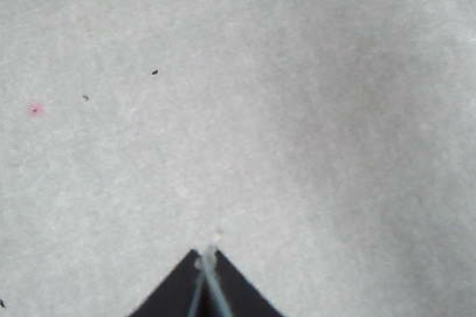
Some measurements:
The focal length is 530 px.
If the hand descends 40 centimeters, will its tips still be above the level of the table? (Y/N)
N
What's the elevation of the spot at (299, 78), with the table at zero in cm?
0.0 centimeters
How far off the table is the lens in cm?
34.7 centimeters
